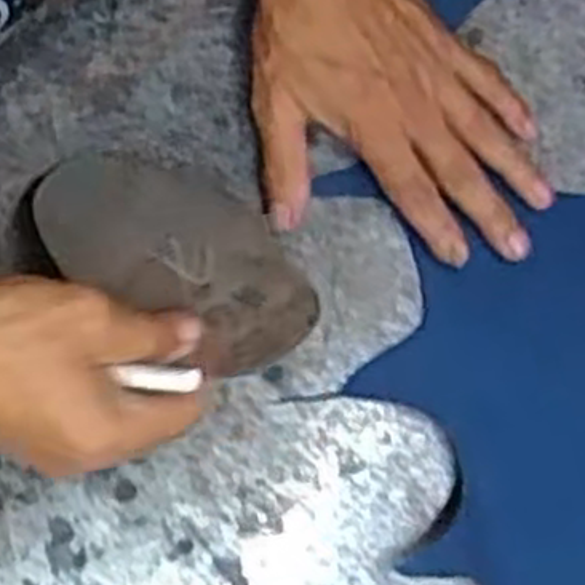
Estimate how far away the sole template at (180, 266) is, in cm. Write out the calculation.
Opposite edges: (53, 168), (304, 341)
Actual size: about 13.4 cm
Size in the image = sqrt((304 - 53)^2 + (341 - 168)^2) = 305 px
Focal length: about 1160 px
Distance from the camera = focal length * actual size / size in the image = 1160 * 13.4 / 305 = 51.0 cm
